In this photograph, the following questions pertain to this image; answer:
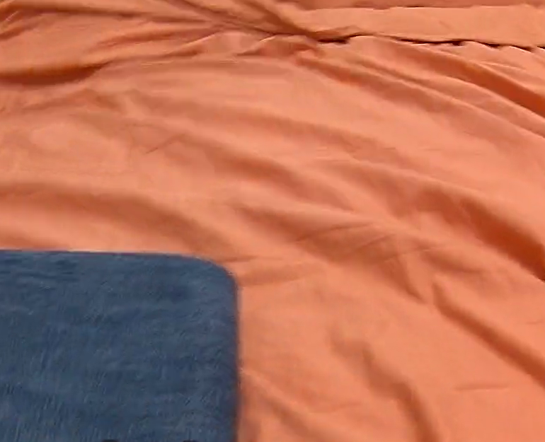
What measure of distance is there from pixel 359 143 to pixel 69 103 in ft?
1.420

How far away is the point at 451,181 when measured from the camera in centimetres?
36.6

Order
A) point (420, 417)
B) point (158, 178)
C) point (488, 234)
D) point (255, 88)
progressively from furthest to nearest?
point (255, 88)
point (158, 178)
point (488, 234)
point (420, 417)

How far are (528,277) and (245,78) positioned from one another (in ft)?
1.448

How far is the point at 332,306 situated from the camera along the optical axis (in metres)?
0.277

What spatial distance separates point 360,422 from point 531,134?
12.56 inches

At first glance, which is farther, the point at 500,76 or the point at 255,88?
the point at 255,88

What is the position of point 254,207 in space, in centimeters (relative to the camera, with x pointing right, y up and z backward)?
(-1.2, 0.9, -35.5)

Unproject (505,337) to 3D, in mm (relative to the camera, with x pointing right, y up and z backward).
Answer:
(117, -51, -238)

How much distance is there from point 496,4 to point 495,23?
0.436 feet

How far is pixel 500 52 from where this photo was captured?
657 mm

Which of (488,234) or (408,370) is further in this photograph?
(488,234)

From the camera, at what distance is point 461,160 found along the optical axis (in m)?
0.397

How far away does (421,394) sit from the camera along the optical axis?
0.714 feet

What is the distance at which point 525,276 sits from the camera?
27.9cm

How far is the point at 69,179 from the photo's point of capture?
0.443m

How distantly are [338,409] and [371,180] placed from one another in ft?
0.655

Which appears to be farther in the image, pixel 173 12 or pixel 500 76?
pixel 173 12

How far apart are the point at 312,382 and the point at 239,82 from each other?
1.521 ft

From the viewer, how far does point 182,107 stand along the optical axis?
0.569m

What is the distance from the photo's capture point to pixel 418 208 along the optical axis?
342mm

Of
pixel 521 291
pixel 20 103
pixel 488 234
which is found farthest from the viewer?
pixel 20 103

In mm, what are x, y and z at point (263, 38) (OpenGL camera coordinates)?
(-3, 278, -768)
